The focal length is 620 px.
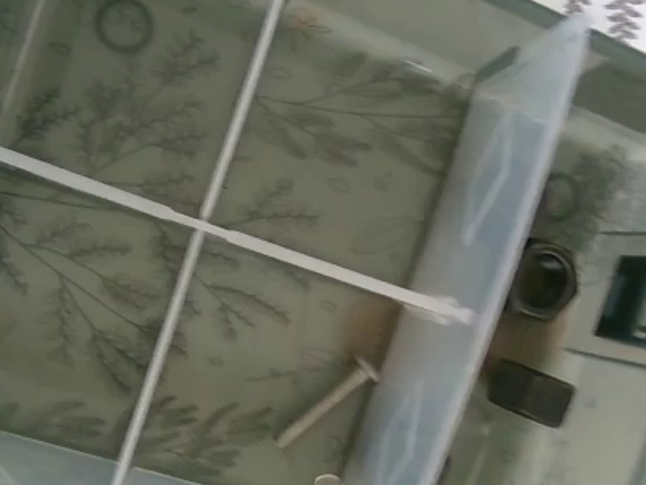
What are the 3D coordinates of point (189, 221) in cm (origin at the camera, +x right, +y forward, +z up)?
(-2.7, 12.6, 0.4)

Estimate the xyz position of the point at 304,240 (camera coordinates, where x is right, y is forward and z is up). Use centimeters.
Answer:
(-0.5, 18.9, 0.0)

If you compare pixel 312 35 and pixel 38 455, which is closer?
pixel 38 455

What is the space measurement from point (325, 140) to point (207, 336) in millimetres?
68

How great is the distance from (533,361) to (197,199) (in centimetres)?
11.9

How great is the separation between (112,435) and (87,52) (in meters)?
0.110

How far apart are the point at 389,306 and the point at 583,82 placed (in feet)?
0.275

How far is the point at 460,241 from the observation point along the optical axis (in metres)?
0.167

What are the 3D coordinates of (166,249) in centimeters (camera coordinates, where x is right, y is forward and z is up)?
(-4.6, 18.1, -0.2)

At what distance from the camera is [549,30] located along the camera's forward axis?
0.155m

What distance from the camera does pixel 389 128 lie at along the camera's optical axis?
0.636 feet

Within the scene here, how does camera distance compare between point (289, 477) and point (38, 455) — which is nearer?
point (38, 455)

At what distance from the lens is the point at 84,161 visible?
0.177 meters

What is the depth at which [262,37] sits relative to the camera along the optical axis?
0.602ft

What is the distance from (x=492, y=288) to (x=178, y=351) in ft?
0.307

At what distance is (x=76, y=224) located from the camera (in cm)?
17.6

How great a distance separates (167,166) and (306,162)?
41mm

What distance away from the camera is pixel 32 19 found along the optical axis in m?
0.175

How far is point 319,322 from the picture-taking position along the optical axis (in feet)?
0.620

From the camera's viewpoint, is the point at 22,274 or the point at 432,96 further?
the point at 432,96

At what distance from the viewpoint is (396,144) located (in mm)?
194
